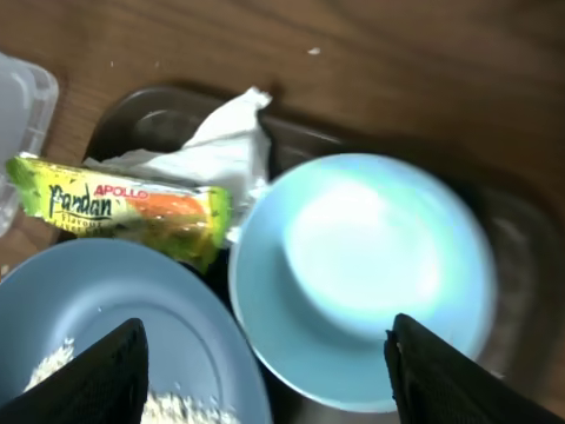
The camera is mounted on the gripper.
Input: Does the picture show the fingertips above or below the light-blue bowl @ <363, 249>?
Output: Below
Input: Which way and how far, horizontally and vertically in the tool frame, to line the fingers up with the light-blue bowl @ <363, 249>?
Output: Right: 5.9 cm, down: 4.3 cm
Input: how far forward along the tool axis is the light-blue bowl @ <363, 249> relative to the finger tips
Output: 12.4 cm
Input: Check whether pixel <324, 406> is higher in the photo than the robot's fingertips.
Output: No
